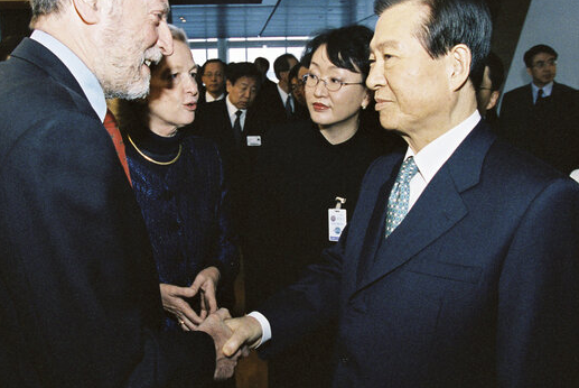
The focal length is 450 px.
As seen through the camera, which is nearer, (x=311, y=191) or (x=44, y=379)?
(x=44, y=379)

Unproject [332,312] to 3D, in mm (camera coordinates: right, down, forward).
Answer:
(137, 397, 1558)

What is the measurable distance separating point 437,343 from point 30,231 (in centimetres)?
86

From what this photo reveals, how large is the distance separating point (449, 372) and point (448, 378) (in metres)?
0.01

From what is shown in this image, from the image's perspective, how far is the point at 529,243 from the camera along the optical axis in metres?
0.96

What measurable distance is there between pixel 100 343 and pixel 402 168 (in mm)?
911

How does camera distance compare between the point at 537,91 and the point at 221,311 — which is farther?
the point at 537,91

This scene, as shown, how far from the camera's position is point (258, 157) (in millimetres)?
2274

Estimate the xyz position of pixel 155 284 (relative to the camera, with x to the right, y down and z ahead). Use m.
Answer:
(-0.28, 0.19, 0.91)

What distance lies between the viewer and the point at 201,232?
174 centimetres

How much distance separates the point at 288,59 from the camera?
23.3ft

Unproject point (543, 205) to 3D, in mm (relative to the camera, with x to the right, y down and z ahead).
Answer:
(496, 22, 956)

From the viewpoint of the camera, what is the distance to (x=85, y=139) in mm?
725

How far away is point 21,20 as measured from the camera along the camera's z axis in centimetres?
685

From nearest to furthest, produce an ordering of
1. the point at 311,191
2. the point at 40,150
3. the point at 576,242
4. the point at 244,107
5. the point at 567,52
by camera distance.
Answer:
the point at 40,150 < the point at 576,242 < the point at 311,191 < the point at 244,107 < the point at 567,52

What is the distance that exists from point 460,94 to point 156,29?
76 cm

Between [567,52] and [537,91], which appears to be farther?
[567,52]

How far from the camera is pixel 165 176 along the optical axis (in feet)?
5.35

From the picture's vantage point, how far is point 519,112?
5208 mm

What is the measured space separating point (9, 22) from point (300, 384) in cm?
749

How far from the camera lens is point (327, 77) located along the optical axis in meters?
1.97

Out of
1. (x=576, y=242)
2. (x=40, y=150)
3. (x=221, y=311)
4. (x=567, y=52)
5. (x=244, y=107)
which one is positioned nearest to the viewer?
(x=40, y=150)

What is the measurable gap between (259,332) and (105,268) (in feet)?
2.42
